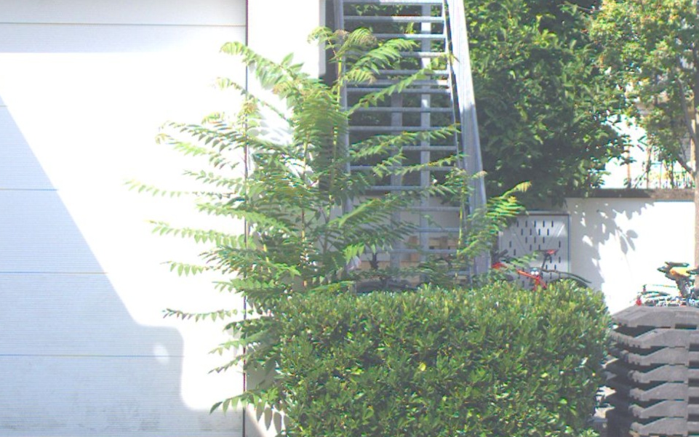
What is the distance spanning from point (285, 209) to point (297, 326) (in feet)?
3.61

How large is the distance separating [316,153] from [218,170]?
1.10 meters

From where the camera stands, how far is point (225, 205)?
18424 mm

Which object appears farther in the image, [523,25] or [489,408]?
[523,25]

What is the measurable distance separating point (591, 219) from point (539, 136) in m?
1.21

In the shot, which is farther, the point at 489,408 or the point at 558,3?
the point at 558,3

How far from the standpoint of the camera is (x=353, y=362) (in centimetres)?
1584

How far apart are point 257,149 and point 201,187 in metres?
0.52

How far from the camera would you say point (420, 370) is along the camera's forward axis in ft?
51.5

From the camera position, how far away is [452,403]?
15.7 meters

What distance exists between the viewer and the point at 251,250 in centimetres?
1762

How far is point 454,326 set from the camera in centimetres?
1578

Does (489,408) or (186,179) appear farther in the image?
(186,179)

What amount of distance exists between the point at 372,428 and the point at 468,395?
651 millimetres

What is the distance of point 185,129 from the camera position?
60.2 feet

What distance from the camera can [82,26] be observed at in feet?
60.5

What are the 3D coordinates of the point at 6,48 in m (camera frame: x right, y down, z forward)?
(-2.54, -1.25, 18.45)

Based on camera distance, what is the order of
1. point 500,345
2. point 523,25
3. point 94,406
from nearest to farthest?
point 500,345, point 94,406, point 523,25

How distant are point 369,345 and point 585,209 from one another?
13761 mm

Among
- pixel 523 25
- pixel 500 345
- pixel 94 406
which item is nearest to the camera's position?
pixel 500 345

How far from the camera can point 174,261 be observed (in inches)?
728

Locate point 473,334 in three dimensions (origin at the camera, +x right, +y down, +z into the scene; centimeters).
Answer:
(79, 73, 1582)

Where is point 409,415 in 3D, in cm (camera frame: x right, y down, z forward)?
(38, 124, 1574)
